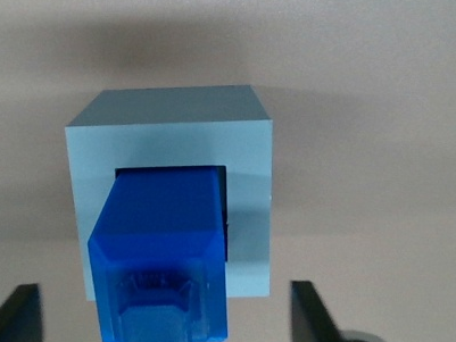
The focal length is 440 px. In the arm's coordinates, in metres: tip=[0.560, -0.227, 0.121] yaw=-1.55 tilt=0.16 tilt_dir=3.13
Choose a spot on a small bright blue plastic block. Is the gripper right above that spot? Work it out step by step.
Small bright blue plastic block: at (159, 255)
Going straight down, the gripper lands at: (169, 280)
Error right in the picture ≈ -0.002 m
Error up in the picture ≈ 0.018 m
Picture right, in the arm's axes = (cos(yaw), sin(yaw)) = (cos(-1.55), sin(-1.55)) = (0.021, -1.000)
Picture up, in the arm's axes = (-sin(yaw), cos(yaw)) = (1.000, 0.021)
Move = error right * picture right + error up * picture up = -0.002 * (0.021, -1.000) + 0.018 * (1.000, 0.021) = (0.018, 0.002) m
New position = tip + move = (0.560, -0.227) + (0.018, 0.002) = (0.578, -0.225) m
Distance to move = sqrt(0.018^2 + 0.002^2) = 0.018 m
Lined up (within 0.02 m)? 0.018 < 0.02, so yes
